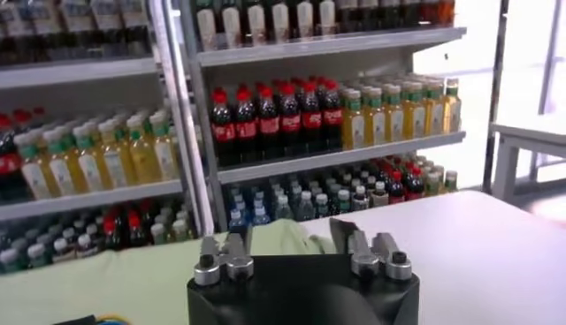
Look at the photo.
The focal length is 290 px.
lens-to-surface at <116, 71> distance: 80.0 cm
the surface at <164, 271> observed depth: 34.6 cm
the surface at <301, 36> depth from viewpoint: 91.0 cm
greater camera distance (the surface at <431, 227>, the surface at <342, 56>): The surface at <342, 56>
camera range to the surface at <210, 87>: 114.6 cm
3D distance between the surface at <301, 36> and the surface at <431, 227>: 73.1 cm
